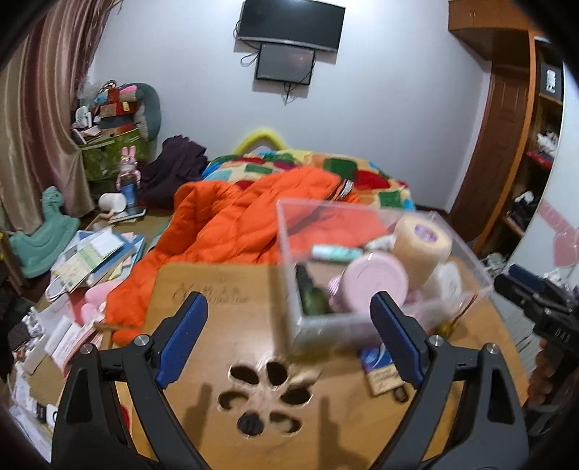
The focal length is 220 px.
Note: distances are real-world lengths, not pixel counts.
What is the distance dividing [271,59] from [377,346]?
168.3 cm

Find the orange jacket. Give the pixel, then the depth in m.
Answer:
(231, 231), 0.329 m

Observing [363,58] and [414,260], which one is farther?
[363,58]

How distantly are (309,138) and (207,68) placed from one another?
38.96 inches

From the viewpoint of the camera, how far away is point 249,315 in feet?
0.695

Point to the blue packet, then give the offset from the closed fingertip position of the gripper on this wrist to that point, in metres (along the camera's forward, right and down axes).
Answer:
(379, 365), offset (0.042, 0.086, 0.091)

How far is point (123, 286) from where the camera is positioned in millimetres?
353

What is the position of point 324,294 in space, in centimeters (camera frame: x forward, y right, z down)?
(20.8, 3.3, 5.9)

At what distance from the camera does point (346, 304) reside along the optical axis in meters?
0.171

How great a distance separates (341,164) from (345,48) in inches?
45.06

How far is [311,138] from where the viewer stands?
166.1 cm

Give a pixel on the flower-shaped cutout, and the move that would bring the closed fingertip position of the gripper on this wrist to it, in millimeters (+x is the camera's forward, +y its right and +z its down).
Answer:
[265,396], offset (18, -21, 101)

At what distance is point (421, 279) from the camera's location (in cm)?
20.6

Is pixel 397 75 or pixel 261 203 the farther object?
pixel 397 75

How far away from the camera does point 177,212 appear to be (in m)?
0.387

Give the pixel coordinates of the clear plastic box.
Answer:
(466, 268)

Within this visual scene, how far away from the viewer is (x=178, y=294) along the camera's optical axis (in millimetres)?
214

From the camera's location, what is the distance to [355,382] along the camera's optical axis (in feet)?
0.541

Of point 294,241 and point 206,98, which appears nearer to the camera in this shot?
point 294,241

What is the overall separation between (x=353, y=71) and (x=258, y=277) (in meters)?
1.772

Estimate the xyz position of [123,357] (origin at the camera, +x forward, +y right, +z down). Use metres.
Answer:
(0.052, -0.058, 0.043)
